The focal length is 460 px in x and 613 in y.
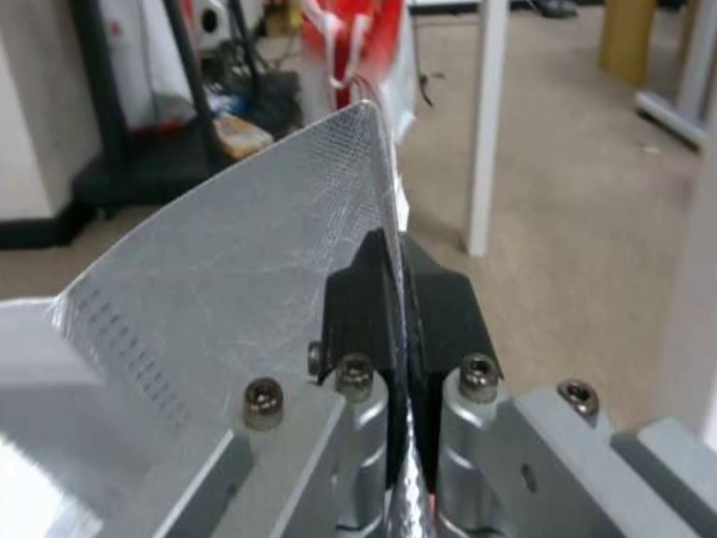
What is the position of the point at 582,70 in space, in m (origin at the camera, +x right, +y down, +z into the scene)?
(0.841, -0.561, 1.730)

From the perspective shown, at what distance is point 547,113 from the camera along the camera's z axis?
4.526 ft

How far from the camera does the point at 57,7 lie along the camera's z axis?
3.018 ft

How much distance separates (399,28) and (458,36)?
128.7 centimetres

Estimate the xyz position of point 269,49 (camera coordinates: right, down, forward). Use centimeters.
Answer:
(-43.0, -79.0, 218.0)

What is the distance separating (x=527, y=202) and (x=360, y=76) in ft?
1.62

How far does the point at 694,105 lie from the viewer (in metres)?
1.16

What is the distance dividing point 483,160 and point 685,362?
19.78 inches

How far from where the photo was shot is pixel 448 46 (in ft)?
7.09

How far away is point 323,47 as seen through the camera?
1.22m

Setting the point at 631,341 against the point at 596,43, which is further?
the point at 596,43

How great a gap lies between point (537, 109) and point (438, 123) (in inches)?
12.40

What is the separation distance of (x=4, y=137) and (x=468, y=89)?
134.3 centimetres

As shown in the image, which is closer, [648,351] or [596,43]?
[648,351]

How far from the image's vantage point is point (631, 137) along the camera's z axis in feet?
4.04

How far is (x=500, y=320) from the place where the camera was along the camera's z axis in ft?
2.35

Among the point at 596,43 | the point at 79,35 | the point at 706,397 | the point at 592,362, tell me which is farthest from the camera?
the point at 596,43

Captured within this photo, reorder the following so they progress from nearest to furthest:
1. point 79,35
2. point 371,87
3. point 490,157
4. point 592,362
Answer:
point 592,362
point 490,157
point 79,35
point 371,87

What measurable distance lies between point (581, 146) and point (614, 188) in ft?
0.66

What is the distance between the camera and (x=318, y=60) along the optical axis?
1.24 meters

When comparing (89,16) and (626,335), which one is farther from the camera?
(89,16)

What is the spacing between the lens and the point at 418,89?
164.2 centimetres

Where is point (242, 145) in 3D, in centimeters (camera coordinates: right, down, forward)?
(-25.9, -20.5, 100.9)
